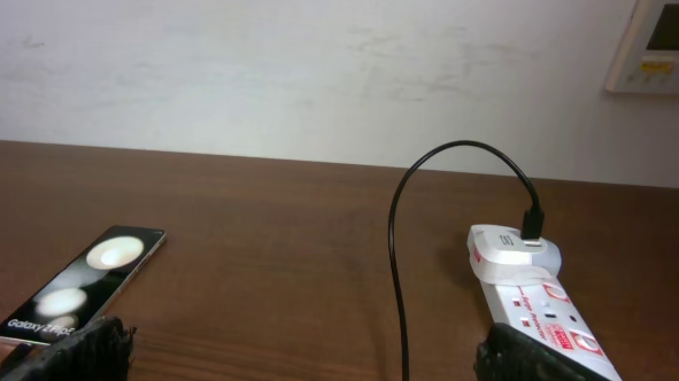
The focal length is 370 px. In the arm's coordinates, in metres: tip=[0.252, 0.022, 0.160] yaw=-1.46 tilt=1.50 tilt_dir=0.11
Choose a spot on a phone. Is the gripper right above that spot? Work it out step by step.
Phone: pixel (70, 302)
Going straight down, the gripper lands: below the picture
Offset right in the picture ≈ -0.212 m
Offset up in the picture ≈ 0.177 m
Picture right, in the arm's axes = (cos(yaw), sin(yaw)) = (cos(-1.46), sin(-1.46)) = (0.111, -0.994)
Picture up, in the arm's axes = (-sin(yaw), cos(yaw)) = (0.994, 0.111)
Move = offset right × picture right + offset up × picture up = -0.212 × (0.111, -0.994) + 0.177 × (0.994, 0.111) = (0.152, 0.230) m
New position = tip + move = (0.252, 0.022) + (0.152, 0.230) = (0.404, 0.252) m
Length of the move = √(0.152² + 0.230²) = 0.276 m
Lined up (within 0.02 m)? 0.276 ≥ 0.02, so no
